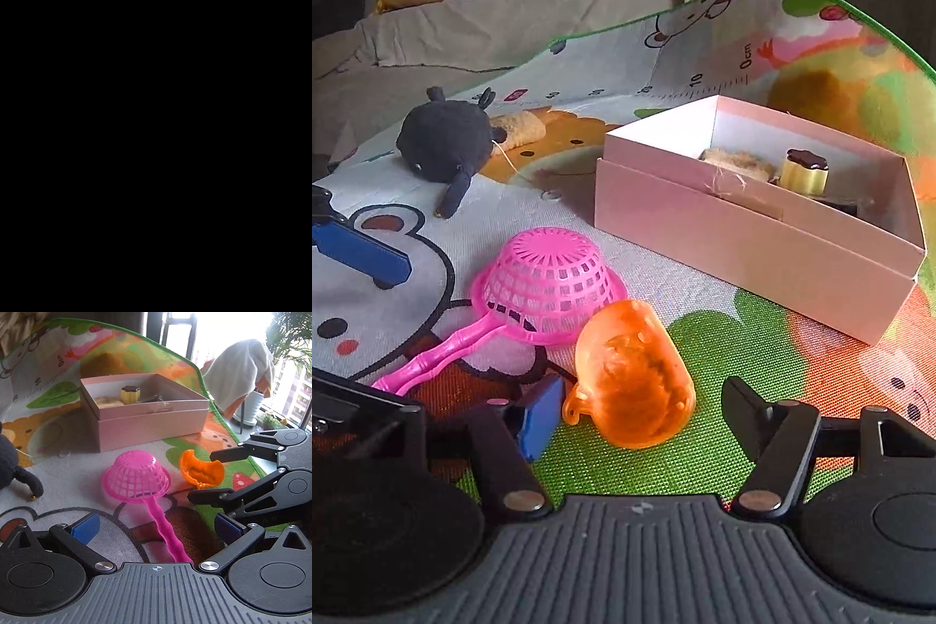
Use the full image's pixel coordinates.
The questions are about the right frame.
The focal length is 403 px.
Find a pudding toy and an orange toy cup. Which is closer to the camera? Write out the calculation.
Pudding toy: pixel (803, 173), depth ≈ 30.7 cm
Orange toy cup: pixel (636, 382), depth ≈ 14.1 cm
Compare the depths: 14.1 < 30.7
Closer: orange toy cup
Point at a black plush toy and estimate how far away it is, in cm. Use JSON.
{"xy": [448, 146], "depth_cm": 27.9}
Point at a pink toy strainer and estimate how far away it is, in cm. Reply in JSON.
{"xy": [550, 286], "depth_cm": 18.4}
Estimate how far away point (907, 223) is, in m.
0.218
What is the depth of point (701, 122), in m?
0.354
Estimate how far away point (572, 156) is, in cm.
37.4
